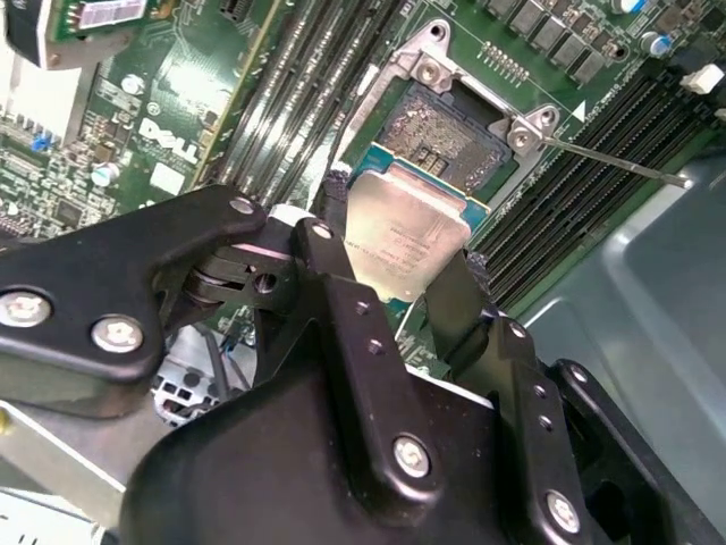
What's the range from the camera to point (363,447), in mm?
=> 61mm
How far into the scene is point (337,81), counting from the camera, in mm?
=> 177mm
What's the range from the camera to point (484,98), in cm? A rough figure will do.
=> 17cm
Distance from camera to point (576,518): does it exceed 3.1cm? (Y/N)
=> Y
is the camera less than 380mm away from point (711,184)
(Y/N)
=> Y
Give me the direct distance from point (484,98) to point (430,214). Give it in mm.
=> 62mm
